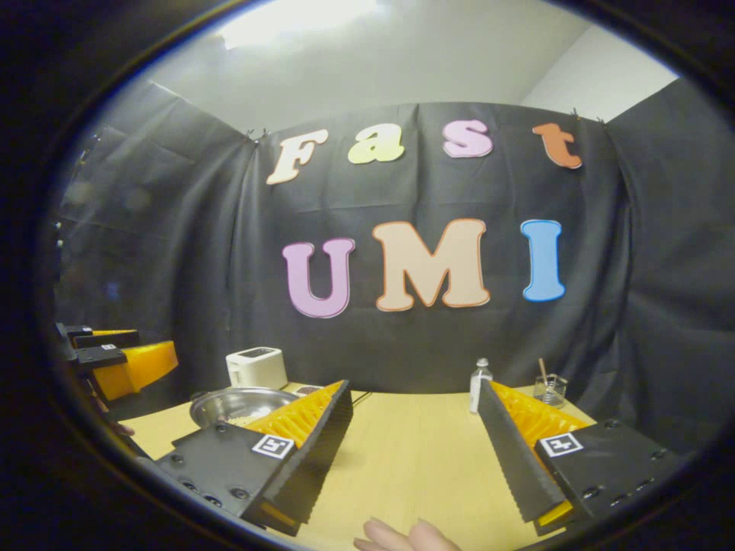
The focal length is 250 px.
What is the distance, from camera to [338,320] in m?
0.84

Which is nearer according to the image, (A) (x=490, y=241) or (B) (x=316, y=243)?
(A) (x=490, y=241)

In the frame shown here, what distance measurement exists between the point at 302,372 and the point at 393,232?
2.247ft

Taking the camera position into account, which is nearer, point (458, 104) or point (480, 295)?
point (480, 295)

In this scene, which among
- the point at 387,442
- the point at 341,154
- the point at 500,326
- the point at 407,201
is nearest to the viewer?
the point at 387,442

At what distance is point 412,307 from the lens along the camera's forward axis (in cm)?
76.5

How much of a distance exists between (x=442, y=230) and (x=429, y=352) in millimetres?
454

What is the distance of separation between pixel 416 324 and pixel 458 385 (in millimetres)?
290

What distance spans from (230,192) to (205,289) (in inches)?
19.76

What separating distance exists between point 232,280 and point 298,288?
0.33m

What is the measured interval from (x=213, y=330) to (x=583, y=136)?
6.241 ft

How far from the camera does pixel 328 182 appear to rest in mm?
901

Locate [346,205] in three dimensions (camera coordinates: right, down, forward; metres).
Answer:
(-0.084, -0.288, 0.865)

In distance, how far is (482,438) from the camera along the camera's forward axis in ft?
1.36

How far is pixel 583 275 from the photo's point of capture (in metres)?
0.58

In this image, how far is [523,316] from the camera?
660 mm

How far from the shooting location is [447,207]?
756 millimetres

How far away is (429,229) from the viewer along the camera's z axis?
766mm

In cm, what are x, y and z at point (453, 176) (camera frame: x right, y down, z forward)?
(28.7, -40.2, 76.2)

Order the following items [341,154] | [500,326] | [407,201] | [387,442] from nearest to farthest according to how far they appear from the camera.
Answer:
1. [387,442]
2. [500,326]
3. [407,201]
4. [341,154]

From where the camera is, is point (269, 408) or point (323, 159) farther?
point (323, 159)

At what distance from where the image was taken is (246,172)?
960mm

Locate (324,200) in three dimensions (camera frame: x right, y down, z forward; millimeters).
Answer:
(-175, -320, 893)
